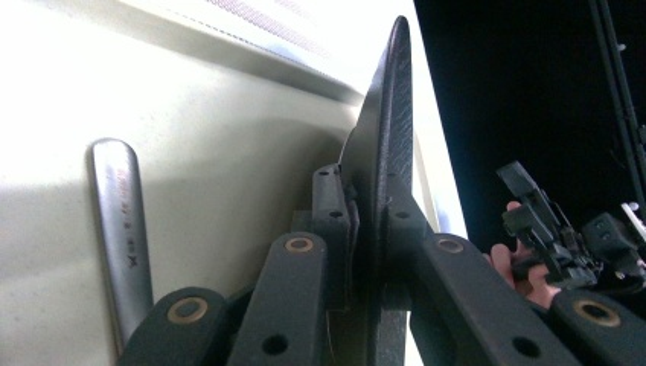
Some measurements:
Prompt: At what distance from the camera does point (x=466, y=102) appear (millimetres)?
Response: 1113 mm or so.

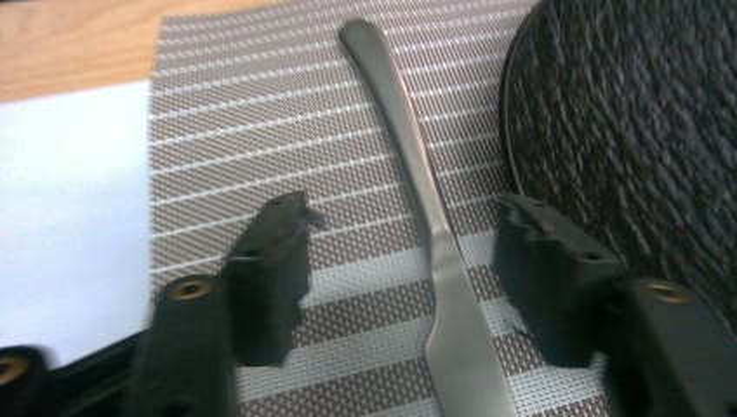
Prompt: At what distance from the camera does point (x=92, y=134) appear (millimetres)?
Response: 148 mm or so.

